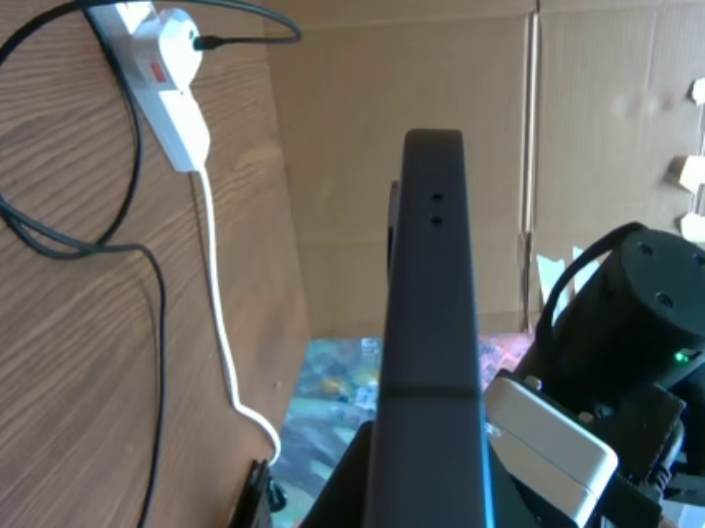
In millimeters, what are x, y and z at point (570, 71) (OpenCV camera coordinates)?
(369, -326, 875)

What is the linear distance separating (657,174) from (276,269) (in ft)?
2.302

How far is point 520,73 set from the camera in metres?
0.885

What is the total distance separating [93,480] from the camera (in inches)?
15.90

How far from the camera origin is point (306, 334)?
3.553 feet

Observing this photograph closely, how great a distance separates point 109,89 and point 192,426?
0.330 meters

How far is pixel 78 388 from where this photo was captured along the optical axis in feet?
1.296

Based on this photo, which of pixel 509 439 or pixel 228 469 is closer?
pixel 509 439

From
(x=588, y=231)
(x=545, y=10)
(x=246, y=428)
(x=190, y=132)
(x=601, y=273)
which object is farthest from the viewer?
(x=588, y=231)

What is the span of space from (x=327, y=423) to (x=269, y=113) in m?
0.686

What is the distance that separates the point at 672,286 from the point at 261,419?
2.055 ft

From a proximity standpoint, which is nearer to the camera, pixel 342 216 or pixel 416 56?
pixel 416 56

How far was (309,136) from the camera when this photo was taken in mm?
957

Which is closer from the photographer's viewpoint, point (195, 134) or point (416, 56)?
point (195, 134)

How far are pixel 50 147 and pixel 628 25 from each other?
2.819 ft

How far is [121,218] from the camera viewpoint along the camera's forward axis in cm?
45.7

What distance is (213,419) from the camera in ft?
2.020

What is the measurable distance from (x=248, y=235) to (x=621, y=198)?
67.6 centimetres

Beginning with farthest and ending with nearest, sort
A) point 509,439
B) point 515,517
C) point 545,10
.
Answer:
point 545,10
point 509,439
point 515,517

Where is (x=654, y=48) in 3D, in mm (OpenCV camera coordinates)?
(503, -359, 845)

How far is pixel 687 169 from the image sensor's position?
3.010 feet

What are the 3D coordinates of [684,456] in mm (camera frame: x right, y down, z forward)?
(163, 95, 251)

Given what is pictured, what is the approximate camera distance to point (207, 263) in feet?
2.045
